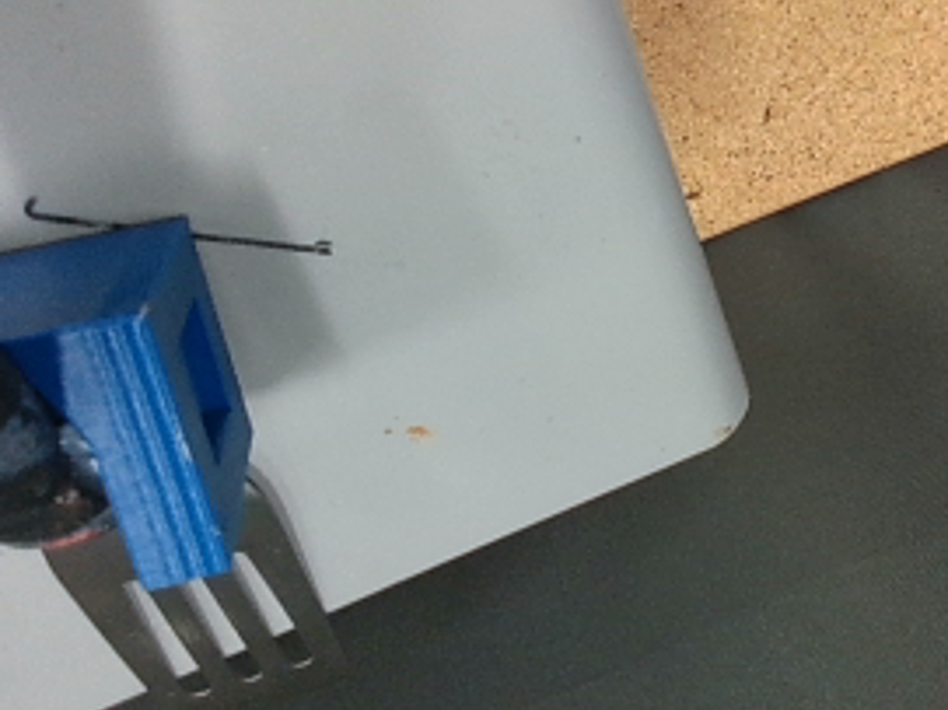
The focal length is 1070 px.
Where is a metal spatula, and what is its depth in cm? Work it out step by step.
Location: (92, 564)
Edges: (109, 639), (304, 571)
Apparent size = √((304 - 109)² + (639 - 571)²) = 207 px
Actual size ≈ 4.2 cm
Depth = focal length · actual size / apparent size = 1070 · 4.2 / 207 = 21.7 cm
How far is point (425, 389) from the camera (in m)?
0.202
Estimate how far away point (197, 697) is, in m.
0.247
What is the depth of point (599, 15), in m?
0.170
